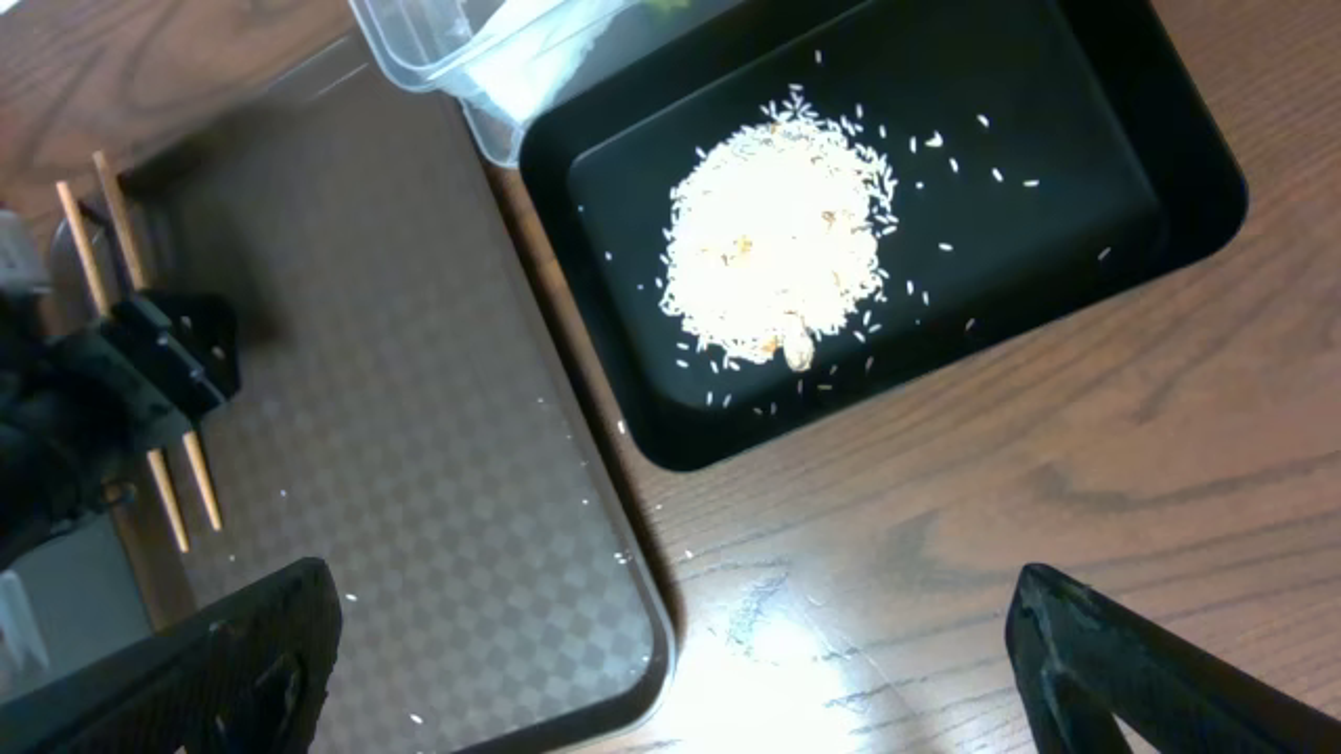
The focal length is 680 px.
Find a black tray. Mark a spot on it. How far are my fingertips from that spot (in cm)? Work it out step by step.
Where the fingertips would meet: pixel (663, 623), depth ≈ 9.5 cm
Black tray: pixel (1063, 65), depth ≈ 31.0 cm
Forward = object depth − fingertip depth = 31.0 − 9.5 = 21.5 cm
Right of the fingertips ≈ 18.4 cm
Down from the fingertips ≈ -17.7 cm
Straight-line distance = √(forward² + right² + down²) = √(21.5² + 18.4² + (-17.7)²) = 33.4 cm
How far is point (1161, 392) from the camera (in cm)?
30.3
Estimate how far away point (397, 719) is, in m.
0.390
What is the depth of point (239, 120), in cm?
40.8
